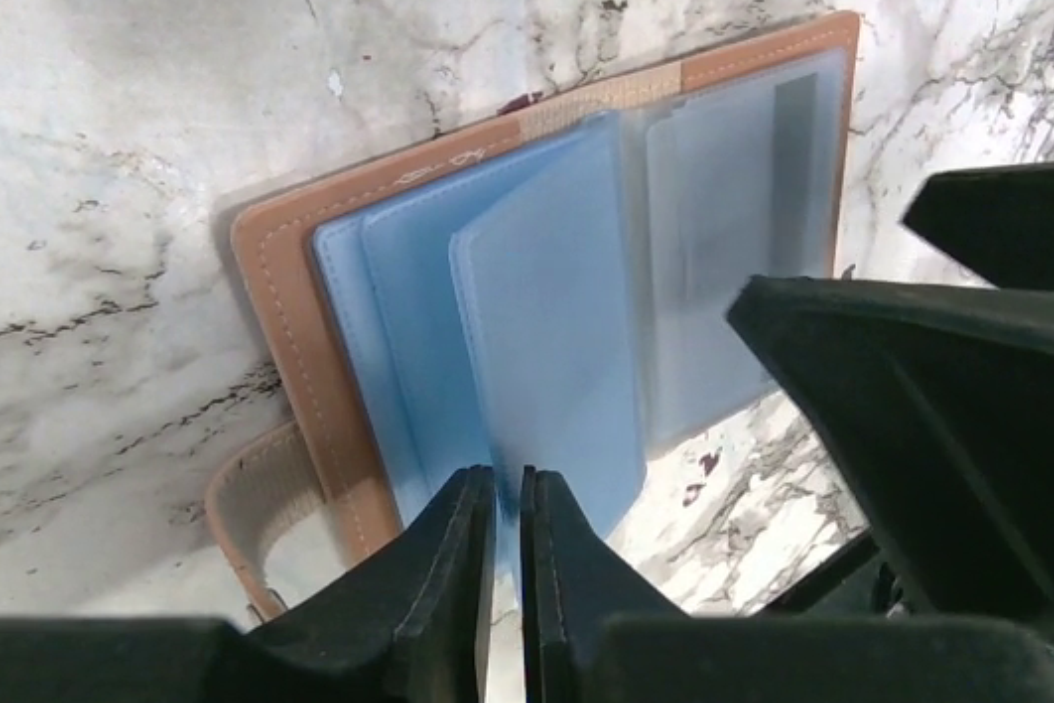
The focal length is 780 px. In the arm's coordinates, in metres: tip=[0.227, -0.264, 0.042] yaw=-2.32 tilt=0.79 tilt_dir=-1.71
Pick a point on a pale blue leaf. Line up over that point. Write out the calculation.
Pale blue leaf: pixel (548, 298)
Spot straight below the gripper: (457, 451)
Error right in the picture ≈ 0.018 m
Error up in the picture ≈ 0.032 m
Picture right, in the arm's axes = (cos(yaw), sin(yaw)) = (cos(-2.32), sin(-2.32)) = (-0.681, -0.732)
Picture up, in the arm's axes = (-sin(yaw), cos(yaw)) = (0.732, -0.681)
Move = error right * picture right + error up * picture up = 0.018 * (-0.681, -0.732) + 0.032 * (0.732, -0.681) = (0.011, -0.035) m
Target = tip + move = (0.227, -0.264) + (0.011, -0.035) = (0.238, -0.299) m
Distance to move = sqrt(0.011^2 + (-0.035)^2) = 0.037 m
Lined up before moving (within 0.02 m)? 0.037 >= 0.02, so no
